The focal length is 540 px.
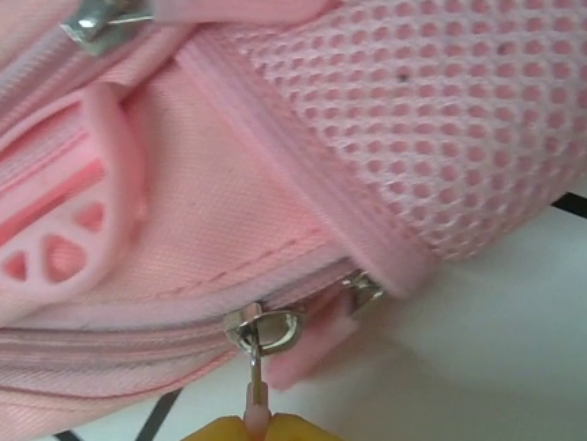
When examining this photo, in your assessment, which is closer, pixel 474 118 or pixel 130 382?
pixel 474 118

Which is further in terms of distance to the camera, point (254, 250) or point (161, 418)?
point (161, 418)

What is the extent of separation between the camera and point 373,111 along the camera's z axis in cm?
8.4

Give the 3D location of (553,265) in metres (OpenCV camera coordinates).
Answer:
(0.050, 0.009, 0.108)

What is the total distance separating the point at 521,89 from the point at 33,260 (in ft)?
0.26

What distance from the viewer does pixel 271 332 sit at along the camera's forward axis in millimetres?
101

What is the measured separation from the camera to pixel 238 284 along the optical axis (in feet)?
0.30

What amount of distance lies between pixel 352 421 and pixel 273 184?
0.172ft

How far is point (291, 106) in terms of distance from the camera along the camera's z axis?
90mm

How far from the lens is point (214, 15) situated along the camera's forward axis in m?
0.09

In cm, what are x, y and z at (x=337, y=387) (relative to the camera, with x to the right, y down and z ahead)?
(0.9, 3.5, 11.0)

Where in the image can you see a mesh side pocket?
[491,87]

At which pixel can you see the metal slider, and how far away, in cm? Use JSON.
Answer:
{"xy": [265, 328], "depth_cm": 10.1}

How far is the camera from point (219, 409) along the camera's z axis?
0.375 ft

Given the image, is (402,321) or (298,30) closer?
(298,30)

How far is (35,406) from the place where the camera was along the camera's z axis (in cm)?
10.4

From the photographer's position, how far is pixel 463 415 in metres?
0.10

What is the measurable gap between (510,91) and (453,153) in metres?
0.01

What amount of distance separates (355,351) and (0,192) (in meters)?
0.07
